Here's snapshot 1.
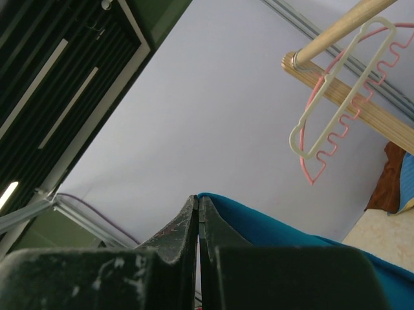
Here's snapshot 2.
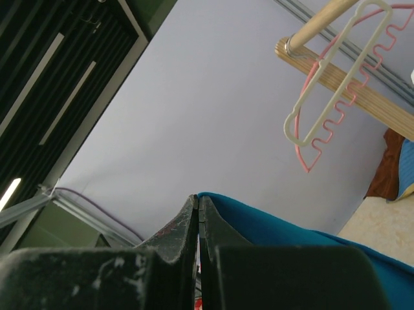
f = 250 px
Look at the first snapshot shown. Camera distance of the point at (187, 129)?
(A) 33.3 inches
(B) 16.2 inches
A
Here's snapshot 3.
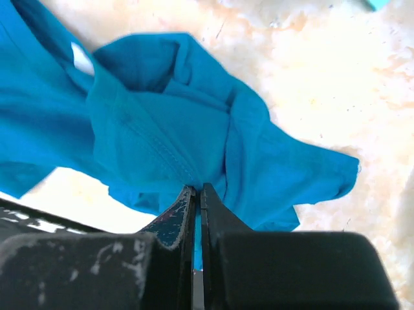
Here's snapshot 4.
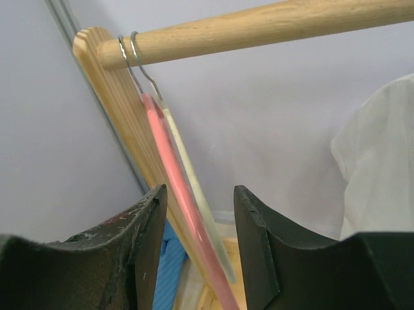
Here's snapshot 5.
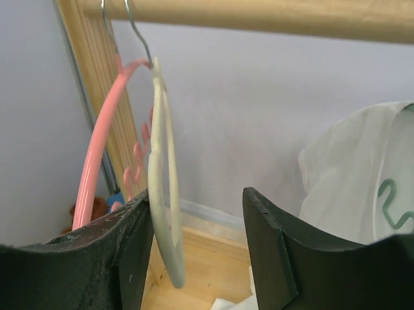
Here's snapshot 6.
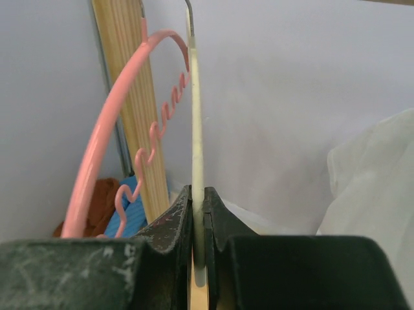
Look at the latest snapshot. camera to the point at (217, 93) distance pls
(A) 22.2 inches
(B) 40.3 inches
A
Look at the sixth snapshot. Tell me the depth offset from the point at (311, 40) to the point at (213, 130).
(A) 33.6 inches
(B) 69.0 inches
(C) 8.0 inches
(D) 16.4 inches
C
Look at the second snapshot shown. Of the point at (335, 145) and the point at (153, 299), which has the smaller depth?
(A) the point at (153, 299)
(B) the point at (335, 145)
A
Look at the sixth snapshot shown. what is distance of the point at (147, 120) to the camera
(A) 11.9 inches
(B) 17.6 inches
A
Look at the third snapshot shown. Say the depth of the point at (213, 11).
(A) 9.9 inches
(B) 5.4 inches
A
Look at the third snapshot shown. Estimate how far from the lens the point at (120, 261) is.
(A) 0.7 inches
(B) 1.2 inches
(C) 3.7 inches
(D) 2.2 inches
B
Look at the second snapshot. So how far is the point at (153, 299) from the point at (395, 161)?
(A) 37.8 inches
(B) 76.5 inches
A
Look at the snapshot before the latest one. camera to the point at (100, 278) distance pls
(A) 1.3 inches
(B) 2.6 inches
B
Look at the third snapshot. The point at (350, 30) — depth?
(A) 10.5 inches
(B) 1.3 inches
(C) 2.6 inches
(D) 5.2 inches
A
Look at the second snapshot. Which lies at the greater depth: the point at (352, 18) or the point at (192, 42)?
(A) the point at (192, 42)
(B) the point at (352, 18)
A
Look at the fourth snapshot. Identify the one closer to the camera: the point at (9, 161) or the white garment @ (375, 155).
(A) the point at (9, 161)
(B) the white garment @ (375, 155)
B
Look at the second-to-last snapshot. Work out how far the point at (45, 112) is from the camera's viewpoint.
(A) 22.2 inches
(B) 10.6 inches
A
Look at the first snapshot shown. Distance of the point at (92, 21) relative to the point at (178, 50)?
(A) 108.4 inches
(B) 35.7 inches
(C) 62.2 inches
C
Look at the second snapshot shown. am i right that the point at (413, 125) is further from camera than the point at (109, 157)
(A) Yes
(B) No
B
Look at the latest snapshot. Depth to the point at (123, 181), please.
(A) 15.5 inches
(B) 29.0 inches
B
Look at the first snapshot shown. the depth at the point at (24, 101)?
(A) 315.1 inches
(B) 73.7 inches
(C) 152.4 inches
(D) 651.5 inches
B
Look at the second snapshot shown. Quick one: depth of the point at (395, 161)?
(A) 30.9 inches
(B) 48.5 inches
A
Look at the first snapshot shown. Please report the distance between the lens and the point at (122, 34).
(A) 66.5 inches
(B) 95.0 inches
B
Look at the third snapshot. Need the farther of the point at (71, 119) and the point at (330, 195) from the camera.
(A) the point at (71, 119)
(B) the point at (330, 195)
B
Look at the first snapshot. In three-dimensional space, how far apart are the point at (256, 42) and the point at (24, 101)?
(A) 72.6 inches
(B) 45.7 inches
A
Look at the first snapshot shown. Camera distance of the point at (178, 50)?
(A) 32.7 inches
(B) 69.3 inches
A
